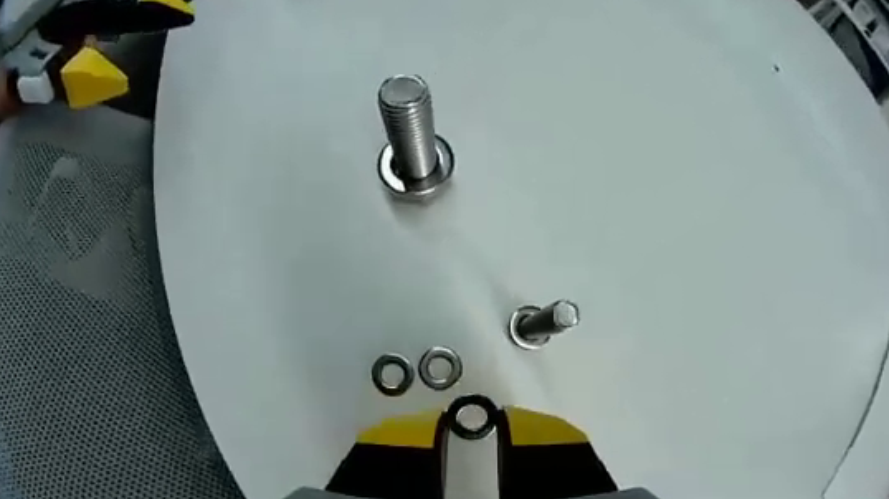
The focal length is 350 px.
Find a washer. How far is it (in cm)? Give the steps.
Pixel: (440, 384)
Opposite edges: (422, 359), (460, 378)
Span in pixels = √((460 - 422)² + (378 - 359)²) = 42 px
Actual span ≈ 2.0 cm
Distance = focal length · actual span / span in pixels = 350 · 2.0 / 42 = 16.7 cm
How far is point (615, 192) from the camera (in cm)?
17.9
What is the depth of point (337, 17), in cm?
22.4
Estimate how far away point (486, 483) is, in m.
0.139
